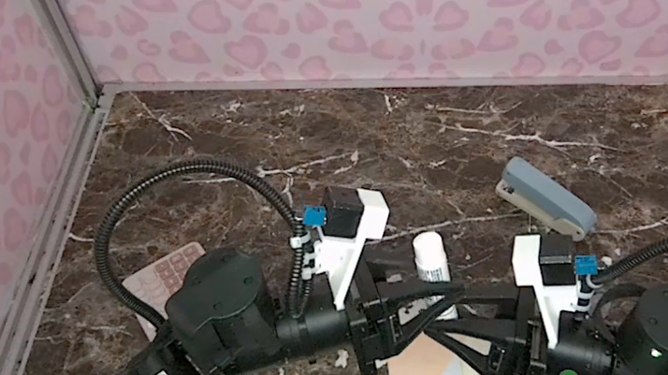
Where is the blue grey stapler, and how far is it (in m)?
(522, 184), 1.032 m
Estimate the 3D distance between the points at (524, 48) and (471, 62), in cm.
9.3
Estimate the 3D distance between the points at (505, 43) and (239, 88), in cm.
47.3
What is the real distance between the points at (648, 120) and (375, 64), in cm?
47.6
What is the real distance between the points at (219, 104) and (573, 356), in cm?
81.3
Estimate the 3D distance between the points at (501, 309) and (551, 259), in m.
0.104
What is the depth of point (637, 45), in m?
1.218
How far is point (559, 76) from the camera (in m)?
1.267
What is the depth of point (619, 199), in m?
1.079
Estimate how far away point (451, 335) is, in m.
0.607
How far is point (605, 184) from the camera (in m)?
1.097
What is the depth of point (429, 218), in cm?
105.7
